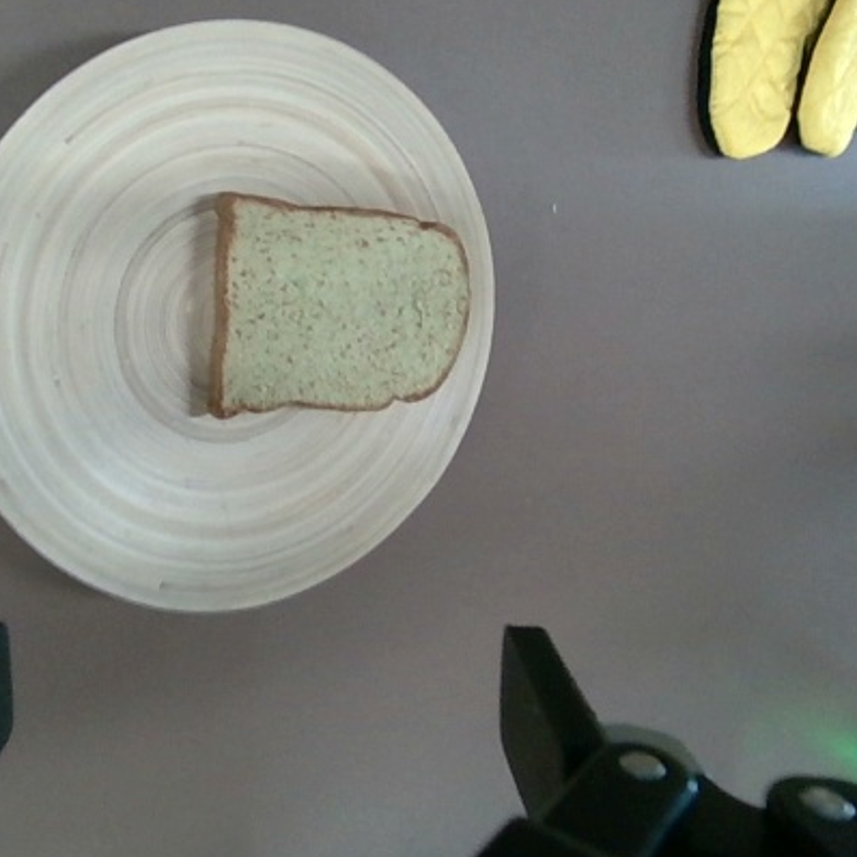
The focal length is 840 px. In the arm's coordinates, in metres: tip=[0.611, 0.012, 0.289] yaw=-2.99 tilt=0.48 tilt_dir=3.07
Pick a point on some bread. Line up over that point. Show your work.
Bread: at (341, 302)
Going straight down, the gripper lands at: (34, 400)
Error right in the image ≈ 0.161 m
Error up in the image ≈ 0.036 m
Image right, in the arm's axes = (cos(yaw), sin(yaw)) = (cos(-2.99), sin(-2.99)) = (-0.989, -0.151)
Image up, in the arm's axes = (-sin(yaw), cos(yaw)) = (0.151, -0.989)
Move = error right · image right + error up · image up = 0.161 · (-0.989, -0.151) + 0.036 · (0.151, -0.989) = (-0.154, -0.060) m
Target = tip + move = (0.611, 0.012) + (-0.154, -0.060) = (0.457, -0.048) m
Length of the move = √((-0.154)² + (-0.060)²) = 0.165 m
Lined up to begin with (within 0.02 m)? 0.165 ≥ 0.02, so no
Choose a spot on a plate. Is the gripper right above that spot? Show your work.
Plate: at (78, 270)
Going straight down, the gripper lands at: (34, 400)
Error right in the image ≈ 0.026 m
Error up in the image ≈ 0.060 m
Image right, in the arm's axes = (cos(yaw), sin(yaw)) = (cos(-2.99), sin(-2.99)) = (-0.989, -0.151)
Image up, in the arm's axes = (-sin(yaw), cos(yaw)) = (0.151, -0.989)
Move = error right · image right + error up · image up = 0.026 · (-0.989, -0.151) + 0.060 · (0.151, -0.989) = (-0.017, -0.063) m
Target = tip + move = (0.611, 0.012) + (-0.017, -0.063) = (0.594, -0.051) m
Length of the move = √((-0.017)² + (-0.063)²) = 0.065 m
Lined up (within 0.02 m)? 0.065 ≥ 0.02, so no
